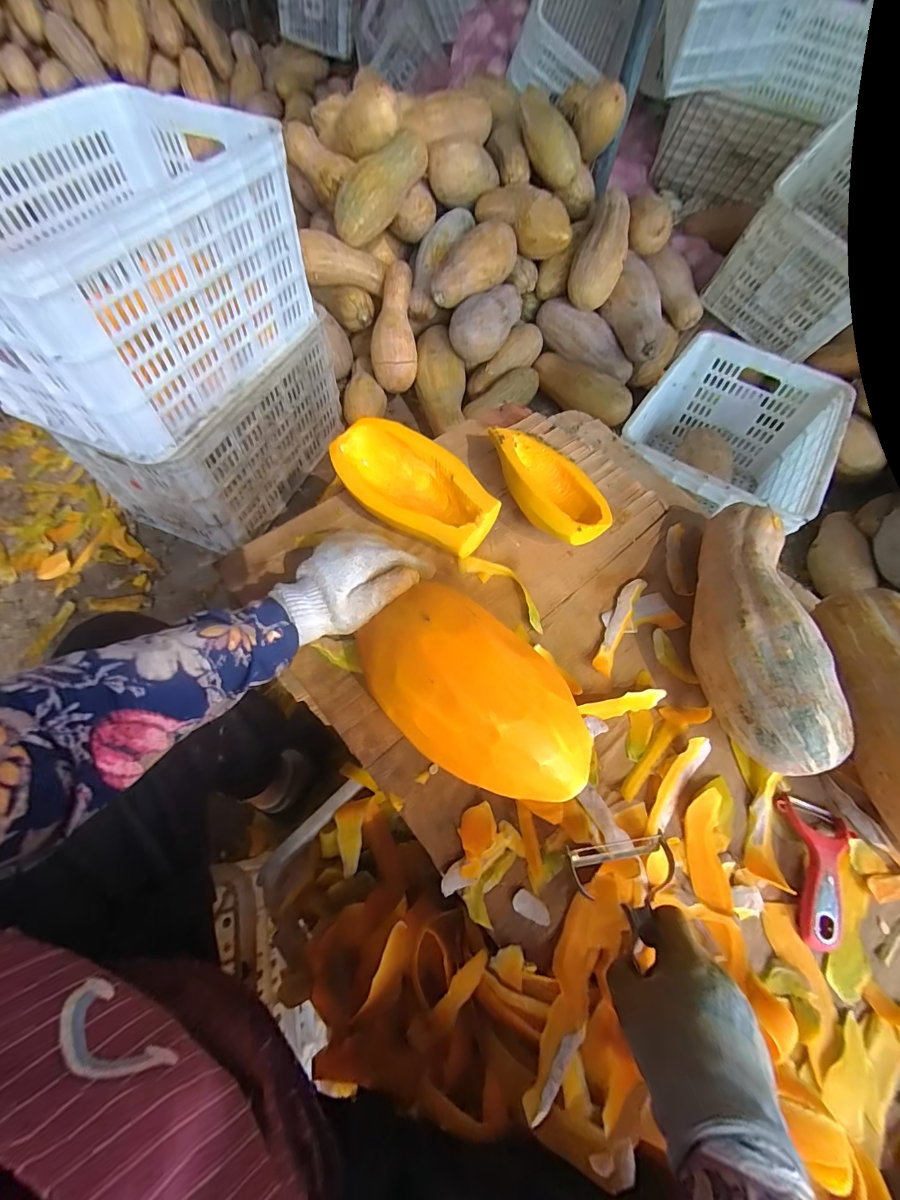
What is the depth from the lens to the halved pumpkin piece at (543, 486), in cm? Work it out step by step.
Edge pixels: (492, 428), (595, 539)
Real size across the line of sight ≈ 21.2 cm
Size in the image = √((595 − 492)² + (539 − 428)²) = 151 px
Focal length ≈ 420 px
Distance from the camera = focal length × real size ÷ size in the image = 420 × 21.2 ÷ 151 = 59.0 cm
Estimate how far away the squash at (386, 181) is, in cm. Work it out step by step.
Edge pixels: (416, 132), (341, 240)
Real size across the line of sight ≈ 33.5 cm
Size in the image = √((416 − 341)² + (240 − 132)²) = 131 px
Distance from the camera = focal length × real size ÷ size in the image = 420 × 33.5 ÷ 131 = 107.4 cm
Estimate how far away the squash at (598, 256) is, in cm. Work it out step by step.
Edge pixels: (627, 196), (577, 309)
Real size across the line of sight ≈ 32.8 cm
Size in the image = √((627 − 577)² + (309 − 196)²) = 124 px
Distance from the camera = focal length × real size ÷ size in the image = 420 × 32.8 ÷ 124 = 111.1 cm
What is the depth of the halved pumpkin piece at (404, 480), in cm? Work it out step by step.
Edge pixels: (336, 440), (491, 529)
Real size across the line of sight ≈ 23.9 cm
Size in the image = √((491 − 336)² + (529 − 440)²) = 179 px
Distance from the camera = focal length × real size ÷ size in the image = 420 × 23.9 ÷ 179 = 56.1 cm
